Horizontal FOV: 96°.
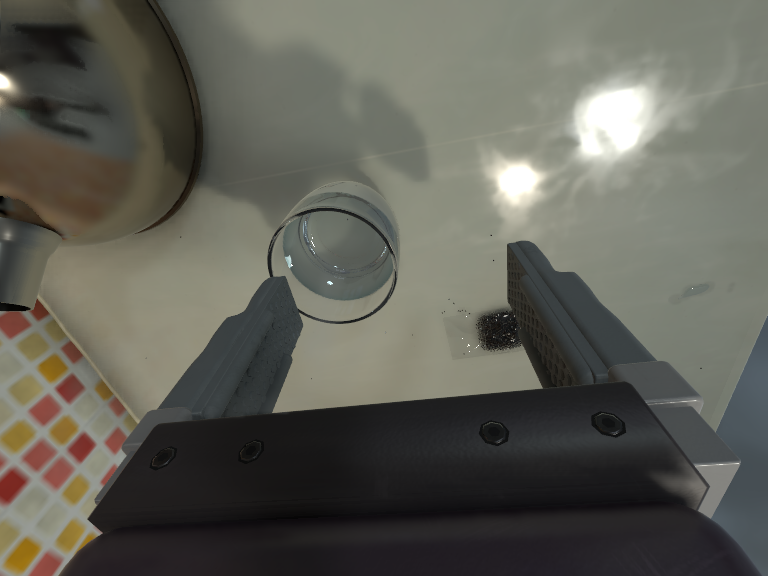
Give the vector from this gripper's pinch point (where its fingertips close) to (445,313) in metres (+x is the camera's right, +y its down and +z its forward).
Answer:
(0.046, 0.022, 0.136)

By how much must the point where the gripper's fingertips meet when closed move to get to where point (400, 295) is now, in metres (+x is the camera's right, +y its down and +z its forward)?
(0.008, 0.006, 0.130)

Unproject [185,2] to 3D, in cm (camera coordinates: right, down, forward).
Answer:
(-11.1, -16.0, 19.3)

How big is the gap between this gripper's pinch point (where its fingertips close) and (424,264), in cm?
11.8

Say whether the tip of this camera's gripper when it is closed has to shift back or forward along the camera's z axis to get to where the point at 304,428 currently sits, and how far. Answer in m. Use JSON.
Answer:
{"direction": "back", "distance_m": 0.088}

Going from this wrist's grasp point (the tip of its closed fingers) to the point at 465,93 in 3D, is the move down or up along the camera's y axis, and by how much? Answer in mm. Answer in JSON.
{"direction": "up", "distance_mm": 117}

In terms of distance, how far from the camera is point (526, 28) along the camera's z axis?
0.191 m

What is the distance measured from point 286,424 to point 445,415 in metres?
0.031

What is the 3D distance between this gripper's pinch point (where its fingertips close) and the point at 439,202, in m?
0.113

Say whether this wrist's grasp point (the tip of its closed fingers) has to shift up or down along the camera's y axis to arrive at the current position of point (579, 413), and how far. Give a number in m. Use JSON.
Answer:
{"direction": "down", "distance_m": 0.021}

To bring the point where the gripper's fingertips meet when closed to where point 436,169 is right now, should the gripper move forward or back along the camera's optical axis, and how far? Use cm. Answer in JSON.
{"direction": "forward", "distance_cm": 7.8}

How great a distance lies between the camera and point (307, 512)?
53 mm

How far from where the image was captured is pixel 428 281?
27.5cm

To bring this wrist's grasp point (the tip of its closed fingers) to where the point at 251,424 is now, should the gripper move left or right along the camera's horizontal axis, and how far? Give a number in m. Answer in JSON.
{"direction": "left", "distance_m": 0.032}

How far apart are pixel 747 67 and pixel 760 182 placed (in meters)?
0.075

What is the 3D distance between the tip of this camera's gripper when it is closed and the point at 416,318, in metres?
0.144

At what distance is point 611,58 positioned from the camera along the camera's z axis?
0.196 metres

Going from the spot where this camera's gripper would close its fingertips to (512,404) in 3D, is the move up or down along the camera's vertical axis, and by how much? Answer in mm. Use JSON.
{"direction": "down", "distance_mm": 21}

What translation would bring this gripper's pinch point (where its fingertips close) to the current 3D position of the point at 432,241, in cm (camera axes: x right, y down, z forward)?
(3.1, -3.4, 10.4)

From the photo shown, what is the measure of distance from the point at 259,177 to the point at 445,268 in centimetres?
15.1
